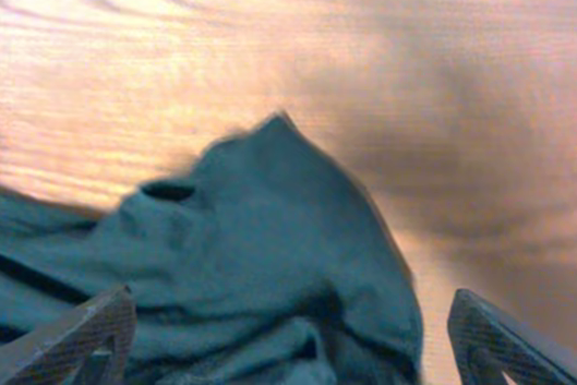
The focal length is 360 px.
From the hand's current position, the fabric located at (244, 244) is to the left.
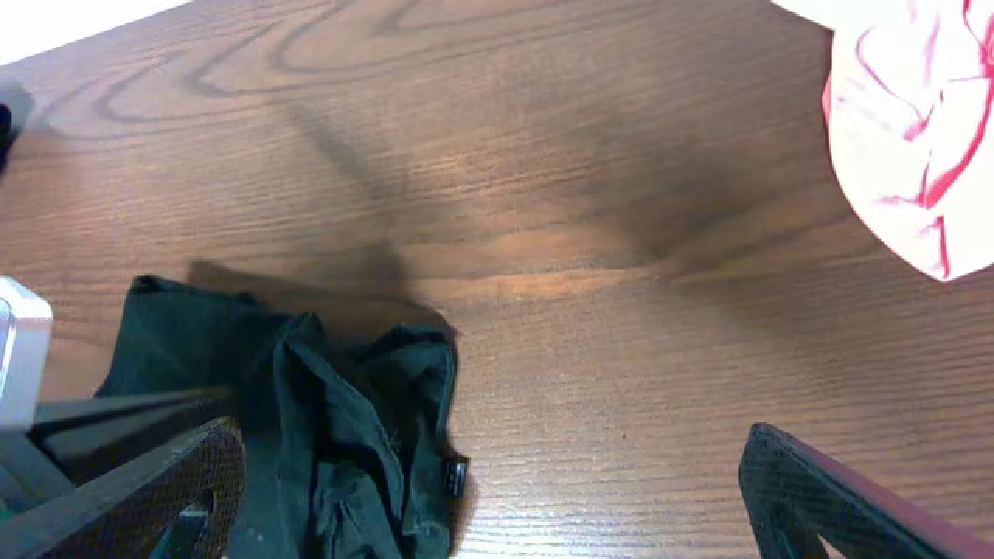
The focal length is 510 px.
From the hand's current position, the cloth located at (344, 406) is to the left.
